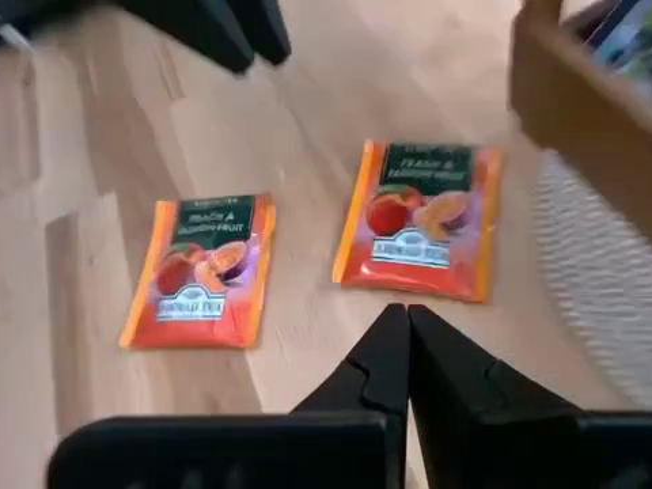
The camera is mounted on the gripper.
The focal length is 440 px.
distance camera the spot at pixel (136,398)
Use metres.
Answer:
0.196
distance camera the spot at pixel (376,60)
Use metres.
Answer:
0.256
distance camera the spot at pixel (459,375)
Use metres.
Answer:
0.066
distance camera the spot at pixel (328,423)
Use metres.
Answer:
0.034
distance camera the spot at pixel (86,167)
Use metres.
Answer:
0.281
distance camera the spot at pixel (49,232)
Use metres.
Answer:
0.262
From this vantage point, how far off is the spot at pixel (48,322), in metres?
Answer:
0.230
